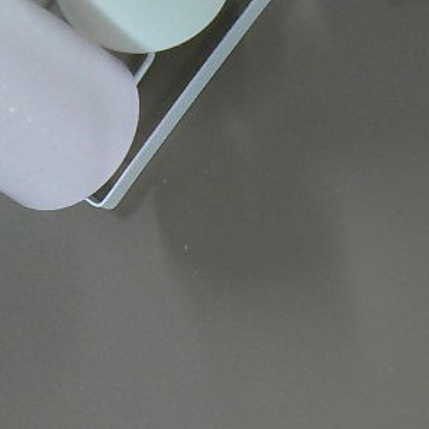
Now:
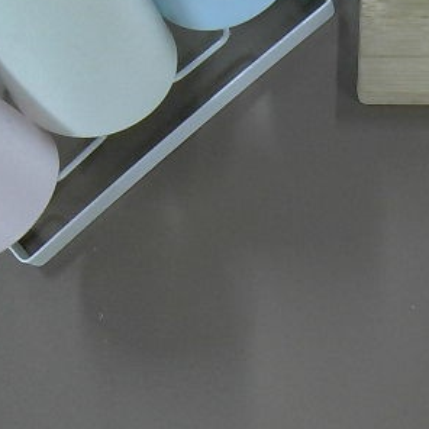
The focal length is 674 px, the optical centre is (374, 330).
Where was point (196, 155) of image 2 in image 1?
[248, 62]
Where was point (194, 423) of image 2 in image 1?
[303, 337]
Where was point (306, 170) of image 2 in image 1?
[367, 56]
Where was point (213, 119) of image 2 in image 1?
[259, 19]
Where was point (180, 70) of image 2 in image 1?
out of view
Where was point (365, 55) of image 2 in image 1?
out of view
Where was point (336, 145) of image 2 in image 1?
[394, 23]
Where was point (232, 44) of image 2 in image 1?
out of view
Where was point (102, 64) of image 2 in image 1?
out of view
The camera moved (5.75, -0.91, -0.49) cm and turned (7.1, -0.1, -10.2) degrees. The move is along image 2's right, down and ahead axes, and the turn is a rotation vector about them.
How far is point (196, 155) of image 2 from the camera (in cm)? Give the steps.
Same point in image 1: (248, 62)
Lens distortion: small
Without the rotation = (248, 62) rotated by (-7.1, 0.1, 10.2) degrees = (295, 137)
Disparity in x = 295 - 196 = 99 px
Pixels from centre = 295 - 374 = -79 px
Depth = (focal length * move right - pixels from centre * move ahead) / disparity = (674 * 5.75 - (-79) * (-0.49)) / 99 = (3875.5 - 38.71) / 99 = 3836.79 / 99 = 38.8 cm
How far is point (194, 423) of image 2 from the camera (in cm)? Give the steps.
Same point in image 1: (303, 337)
Lens distortion: small
Without the rotation = (303, 337) rotated by (-7.1, 0.1, 10.2) degrees = (296, 408)
Disparity in x = 296 - 194 = 102 px
Pixels from centre = 296 - 374 = -78 px
Depth = (focal length * move right - pixels from centre * move ahead) / disparity = (674 * 5.75 - (-78) * (-0.49)) / 102 = (3875.5 - 38.22) / 102 = 3837.28 / 102 = 37.6 cm
